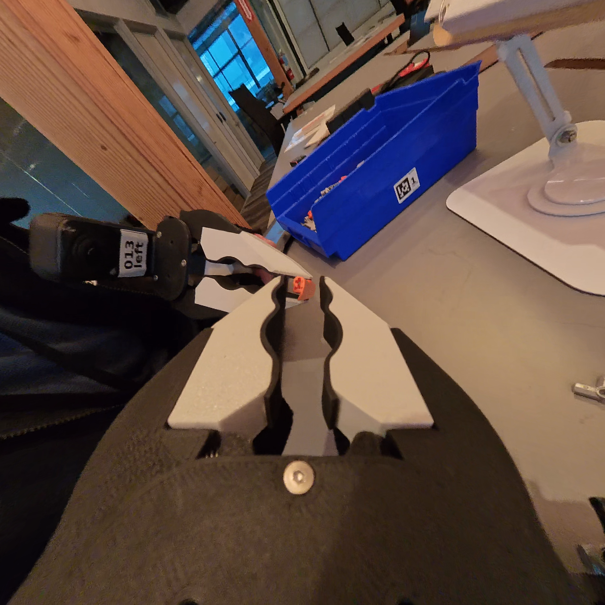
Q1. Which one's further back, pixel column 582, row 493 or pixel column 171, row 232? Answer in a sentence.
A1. Measured from the camera, the farther of pixel column 582, row 493 and pixel column 171, row 232 is pixel column 171, row 232.

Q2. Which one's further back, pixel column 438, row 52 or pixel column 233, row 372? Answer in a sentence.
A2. Measured from the camera, the farther of pixel column 438, row 52 and pixel column 233, row 372 is pixel column 438, row 52.

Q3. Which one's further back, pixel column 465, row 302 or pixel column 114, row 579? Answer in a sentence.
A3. Measured from the camera, the farther of pixel column 465, row 302 and pixel column 114, row 579 is pixel column 465, row 302.

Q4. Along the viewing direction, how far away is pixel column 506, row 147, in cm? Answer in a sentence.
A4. Looking through the camera, pixel column 506, row 147 is about 34.4 cm away.

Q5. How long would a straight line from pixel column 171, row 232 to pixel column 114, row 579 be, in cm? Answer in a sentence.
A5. The real-world distance between pixel column 171, row 232 and pixel column 114, row 579 is approximately 22.8 cm.

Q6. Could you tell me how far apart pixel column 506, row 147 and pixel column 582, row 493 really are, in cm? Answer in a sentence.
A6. The distance separating pixel column 506, row 147 and pixel column 582, row 493 is roughly 39.7 cm.

